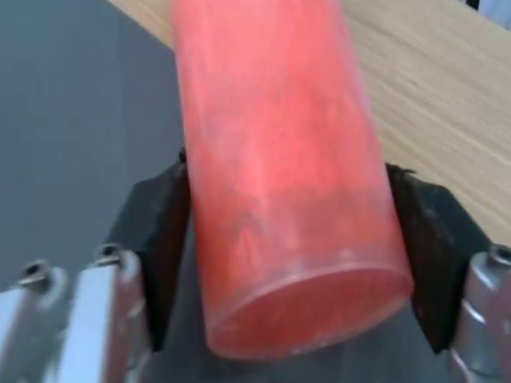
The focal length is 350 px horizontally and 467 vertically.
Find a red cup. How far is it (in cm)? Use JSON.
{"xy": [274, 123], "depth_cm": 10.2}
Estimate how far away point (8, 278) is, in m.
0.12
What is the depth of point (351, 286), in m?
0.10
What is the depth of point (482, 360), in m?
0.08
